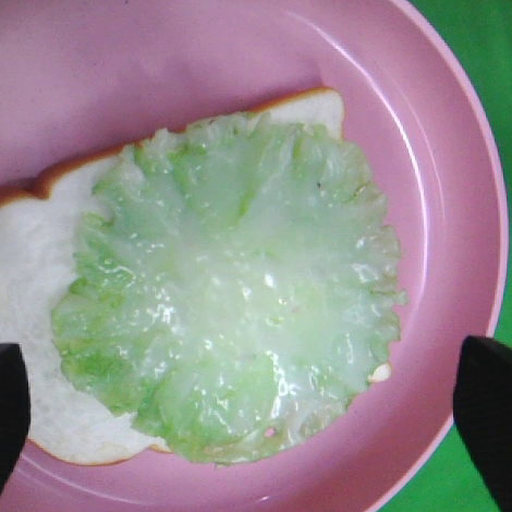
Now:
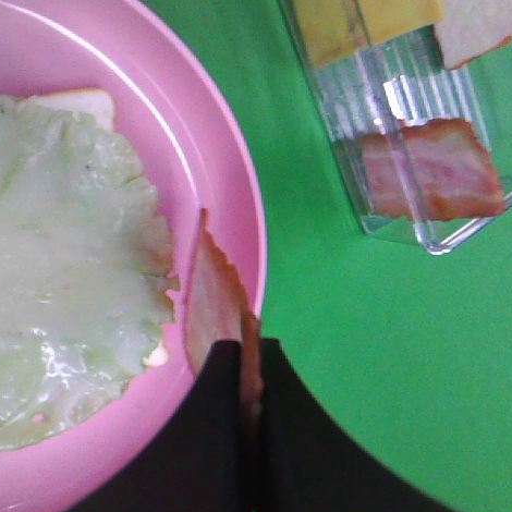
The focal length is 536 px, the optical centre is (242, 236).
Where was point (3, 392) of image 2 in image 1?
[240, 411]
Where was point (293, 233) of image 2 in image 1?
out of view
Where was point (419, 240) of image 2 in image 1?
out of view
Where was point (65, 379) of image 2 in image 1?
[295, 398]
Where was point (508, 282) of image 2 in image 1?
out of view
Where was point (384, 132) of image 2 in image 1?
out of view
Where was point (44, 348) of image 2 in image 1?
[275, 369]
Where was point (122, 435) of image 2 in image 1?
[341, 440]
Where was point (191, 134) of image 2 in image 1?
[422, 124]
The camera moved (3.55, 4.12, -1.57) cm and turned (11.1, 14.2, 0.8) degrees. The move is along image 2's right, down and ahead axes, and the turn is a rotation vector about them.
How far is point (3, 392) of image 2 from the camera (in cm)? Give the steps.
Same point in image 1: (240, 411)
Lens distortion: small
Corrected for the turn = (240, 411) rotated by (-11.1, -14.2, -0.8) degrees = (101, 545)
Shift in y = 545 - 392 = 153 px
Pixels from centre = 545 - 236 = 309 px
Depth = (focal length * move down - pixels from centre * move ahead) / shift = (536 * 4.12 - 309 * (-1.57)) / 153 = (2208.32 - (-485.13)) / 153 = 2693.45 / 153 = 17.6 cm
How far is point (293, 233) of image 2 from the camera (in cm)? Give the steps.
Same point in image 1: out of view, so can't triangulate
Estimated depth ≈ 26.9 cm
